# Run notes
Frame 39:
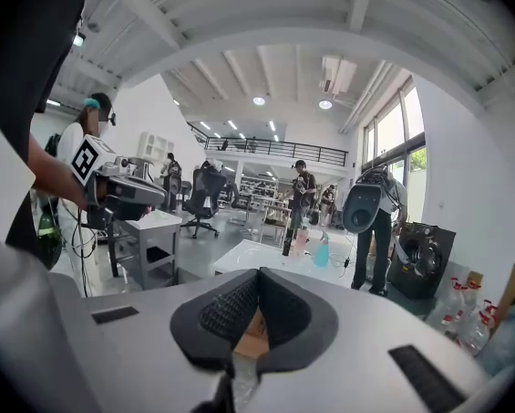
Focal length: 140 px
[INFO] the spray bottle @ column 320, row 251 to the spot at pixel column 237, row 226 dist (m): 2.72
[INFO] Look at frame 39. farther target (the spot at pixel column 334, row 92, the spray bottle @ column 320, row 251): spot at pixel column 334, row 92
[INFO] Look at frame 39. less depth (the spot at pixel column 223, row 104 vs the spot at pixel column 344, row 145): spot at pixel column 344, row 145
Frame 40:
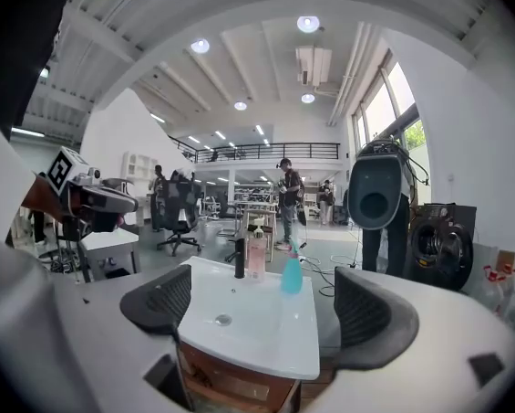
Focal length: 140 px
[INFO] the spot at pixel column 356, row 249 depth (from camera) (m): 2.33
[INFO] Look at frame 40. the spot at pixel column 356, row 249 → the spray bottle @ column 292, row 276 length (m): 2.62
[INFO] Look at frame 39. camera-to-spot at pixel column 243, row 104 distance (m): 7.15
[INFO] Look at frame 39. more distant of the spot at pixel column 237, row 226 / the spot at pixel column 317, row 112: spot at pixel column 317, row 112
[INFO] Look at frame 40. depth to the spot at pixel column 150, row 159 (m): 3.59
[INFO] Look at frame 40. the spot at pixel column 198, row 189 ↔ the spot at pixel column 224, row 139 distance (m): 7.25
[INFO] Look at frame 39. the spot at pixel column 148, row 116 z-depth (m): 2.84
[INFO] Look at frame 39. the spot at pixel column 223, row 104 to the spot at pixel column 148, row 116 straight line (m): 6.06
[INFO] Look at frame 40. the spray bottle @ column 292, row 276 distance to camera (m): 0.50
